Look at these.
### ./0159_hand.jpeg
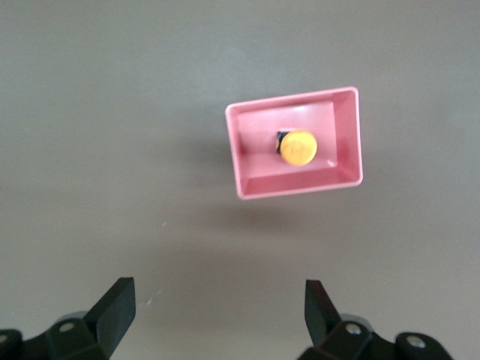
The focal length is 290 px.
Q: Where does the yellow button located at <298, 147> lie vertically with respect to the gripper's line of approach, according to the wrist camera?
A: 78 mm up relative to the gripper axis.
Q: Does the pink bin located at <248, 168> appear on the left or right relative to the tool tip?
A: Easy: right.
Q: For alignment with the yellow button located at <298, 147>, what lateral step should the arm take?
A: 73 mm right, approximately.
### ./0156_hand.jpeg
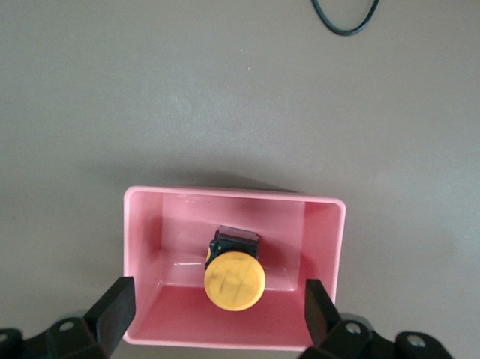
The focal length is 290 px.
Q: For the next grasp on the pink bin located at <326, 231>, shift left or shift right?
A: Confirmed: right.
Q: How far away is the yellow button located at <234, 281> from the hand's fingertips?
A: approx 18 mm
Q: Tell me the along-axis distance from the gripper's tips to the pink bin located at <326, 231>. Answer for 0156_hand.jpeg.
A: Around 52 mm to go.
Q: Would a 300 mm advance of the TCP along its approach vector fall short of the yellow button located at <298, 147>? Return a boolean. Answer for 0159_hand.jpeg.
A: false
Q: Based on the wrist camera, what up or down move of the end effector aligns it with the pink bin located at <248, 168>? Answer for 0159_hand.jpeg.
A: Nudge it 48 mm up.
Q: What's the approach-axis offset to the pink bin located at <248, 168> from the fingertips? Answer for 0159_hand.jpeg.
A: It's 246 mm.
